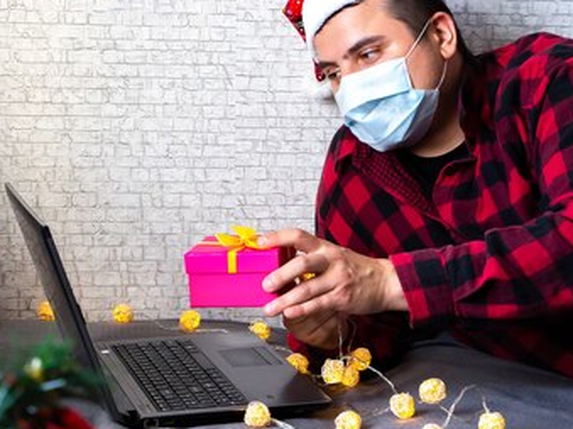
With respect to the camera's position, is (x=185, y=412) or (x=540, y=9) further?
(x=540, y=9)

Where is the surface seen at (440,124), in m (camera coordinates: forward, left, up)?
(1.71, -0.23, 0.13)

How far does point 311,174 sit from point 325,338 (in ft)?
1.32

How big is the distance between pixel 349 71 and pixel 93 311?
61 centimetres

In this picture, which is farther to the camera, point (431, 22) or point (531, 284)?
point (431, 22)

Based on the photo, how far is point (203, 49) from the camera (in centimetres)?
184

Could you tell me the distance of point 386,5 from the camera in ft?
5.45

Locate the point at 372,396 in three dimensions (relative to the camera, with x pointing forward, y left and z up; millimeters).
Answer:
(1513, -114, -240)

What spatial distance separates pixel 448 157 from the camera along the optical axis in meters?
1.72

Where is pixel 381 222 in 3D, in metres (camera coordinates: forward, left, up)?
(1.75, -0.14, -0.01)

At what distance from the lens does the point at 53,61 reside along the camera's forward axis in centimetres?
183

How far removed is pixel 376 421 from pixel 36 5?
2.84 ft

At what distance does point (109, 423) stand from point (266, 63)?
713 millimetres

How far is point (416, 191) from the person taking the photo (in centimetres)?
173

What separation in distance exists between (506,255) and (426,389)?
7.6 inches

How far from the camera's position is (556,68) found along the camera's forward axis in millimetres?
1531

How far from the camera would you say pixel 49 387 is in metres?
0.50

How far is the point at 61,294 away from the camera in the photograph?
4.11 feet

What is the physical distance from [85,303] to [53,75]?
375 mm

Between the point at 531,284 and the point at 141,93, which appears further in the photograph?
the point at 141,93

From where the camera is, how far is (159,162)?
187 centimetres
